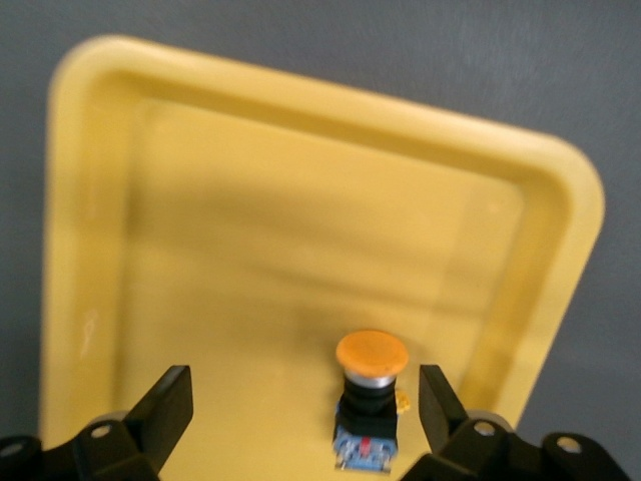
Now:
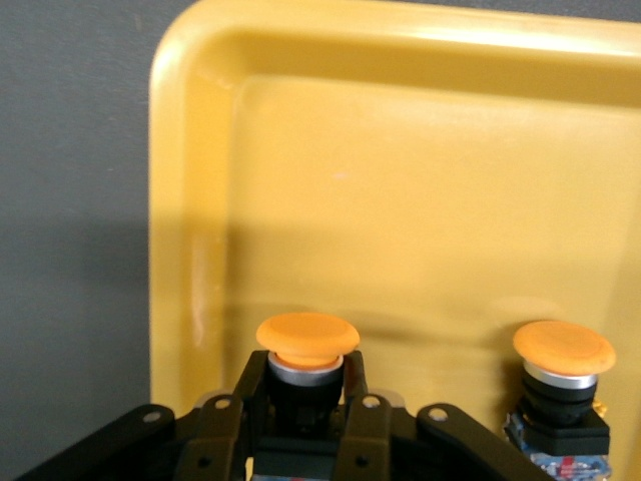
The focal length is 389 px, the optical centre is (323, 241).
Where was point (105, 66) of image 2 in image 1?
[36, 69]
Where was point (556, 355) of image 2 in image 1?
[362, 359]
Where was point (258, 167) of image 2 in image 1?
[154, 173]
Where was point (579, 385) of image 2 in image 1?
[377, 384]
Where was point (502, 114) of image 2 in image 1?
[352, 159]
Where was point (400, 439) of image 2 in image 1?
on the gripper
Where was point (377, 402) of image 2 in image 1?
on the gripper
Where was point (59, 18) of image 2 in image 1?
out of view
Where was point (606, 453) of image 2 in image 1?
[393, 437]
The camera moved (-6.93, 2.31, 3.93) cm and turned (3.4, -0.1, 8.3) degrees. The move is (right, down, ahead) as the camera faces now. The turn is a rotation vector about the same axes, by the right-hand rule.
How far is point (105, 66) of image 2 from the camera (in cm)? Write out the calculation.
In image 1: (36, 69)
Lens distortion: small
Corrected for the turn = (36, 69) rotated by (-3.4, 0.1, -8.3) degrees = (23, 138)
Disparity in x = 23 − 105 = -82 px
Pixels from centre = 23 − 323 = -300 px
Depth = (focal length × move right − pixels from centre × move ahead) / disparity = (389 × (-6.93) − (-300) × 3.93) / (-82) = (-2695.77 − (-1179)) / (-82) = -1516.77 / (-82) = 18.5 cm
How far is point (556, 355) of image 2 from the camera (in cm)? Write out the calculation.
In image 1: (362, 359)
Lens distortion: small
Corrected for the turn = (362, 359) rotated by (-3.4, 0.1, -8.3) degrees = (382, 378)
Disparity in x = 382 − 556 = -174 px
Pixels from centre = 382 − 323 = 59 px
Depth = (focal length × move right − pixels from centre × move ahead) / disparity = (389 × (-6.93) − 59 × 3.93) / (-174) = (-2695.77 − 231.87) / (-174) = -2927.64 / (-174) = 16.8 cm
